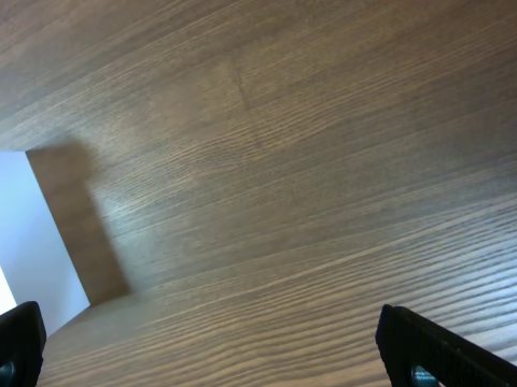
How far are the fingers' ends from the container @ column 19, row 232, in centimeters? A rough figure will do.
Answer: 31 cm
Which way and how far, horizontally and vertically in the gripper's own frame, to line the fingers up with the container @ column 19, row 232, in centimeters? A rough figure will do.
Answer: left 20 cm; down 11 cm
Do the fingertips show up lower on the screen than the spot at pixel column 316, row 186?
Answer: yes
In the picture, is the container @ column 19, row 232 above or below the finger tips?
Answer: above
